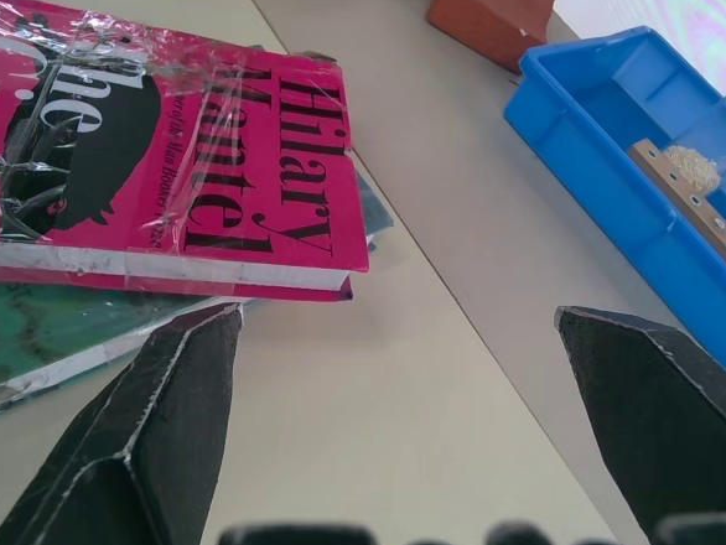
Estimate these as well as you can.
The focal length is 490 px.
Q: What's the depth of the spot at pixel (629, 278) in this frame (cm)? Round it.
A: 41 cm.
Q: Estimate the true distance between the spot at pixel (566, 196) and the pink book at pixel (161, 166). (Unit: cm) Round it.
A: 35 cm.
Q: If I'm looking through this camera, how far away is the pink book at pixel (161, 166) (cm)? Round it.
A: 22 cm.
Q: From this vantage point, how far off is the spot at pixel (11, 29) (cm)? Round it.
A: 23 cm.
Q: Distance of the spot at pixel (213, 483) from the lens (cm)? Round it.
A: 8 cm.
